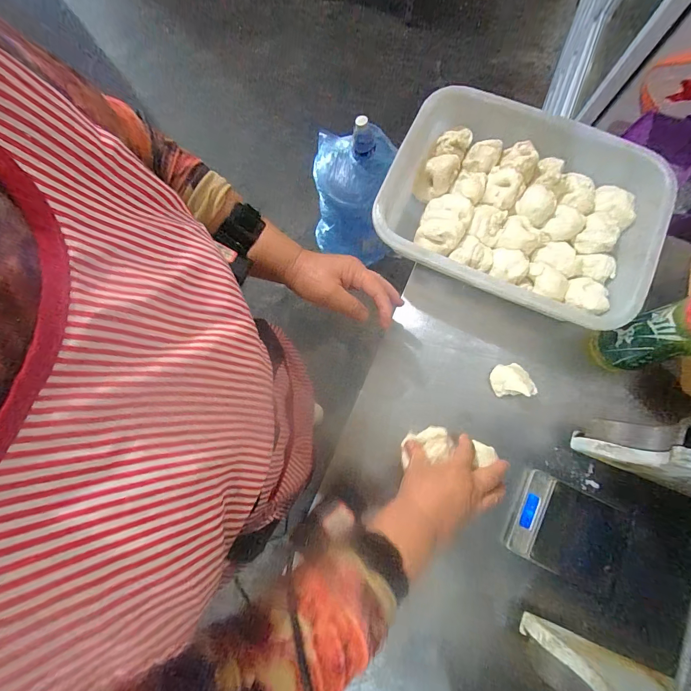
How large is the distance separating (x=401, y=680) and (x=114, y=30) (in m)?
2.099

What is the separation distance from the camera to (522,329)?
1.724 ft

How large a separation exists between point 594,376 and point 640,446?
5.41 inches

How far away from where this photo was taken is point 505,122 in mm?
497

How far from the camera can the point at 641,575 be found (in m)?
0.405

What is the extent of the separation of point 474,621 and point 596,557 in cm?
16.8

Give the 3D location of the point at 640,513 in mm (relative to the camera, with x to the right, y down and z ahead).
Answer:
(358, 204, 427)

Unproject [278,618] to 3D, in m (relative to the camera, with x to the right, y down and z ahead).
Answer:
(-0.047, 0.193, 0.248)

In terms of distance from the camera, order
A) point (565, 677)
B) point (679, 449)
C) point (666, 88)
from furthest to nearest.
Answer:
1. point (666, 88)
2. point (565, 677)
3. point (679, 449)

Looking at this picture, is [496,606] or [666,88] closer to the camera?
[496,606]

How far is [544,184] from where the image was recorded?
1.594ft

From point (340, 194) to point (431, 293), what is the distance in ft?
2.053

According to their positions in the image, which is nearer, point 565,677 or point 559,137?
point 565,677

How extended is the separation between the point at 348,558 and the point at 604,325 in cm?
39.2

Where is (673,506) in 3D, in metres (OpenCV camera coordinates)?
(0.385, 0.190, 0.413)

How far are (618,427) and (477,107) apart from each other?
457mm

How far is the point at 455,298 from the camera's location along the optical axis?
0.539m

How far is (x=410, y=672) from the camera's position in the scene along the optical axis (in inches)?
16.57

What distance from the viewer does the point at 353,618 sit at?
258 mm

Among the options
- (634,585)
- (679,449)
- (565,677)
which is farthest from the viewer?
(634,585)

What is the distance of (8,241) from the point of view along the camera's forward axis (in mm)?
154

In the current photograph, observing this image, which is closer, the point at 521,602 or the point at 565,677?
the point at 565,677

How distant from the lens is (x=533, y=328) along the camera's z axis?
20.42 inches
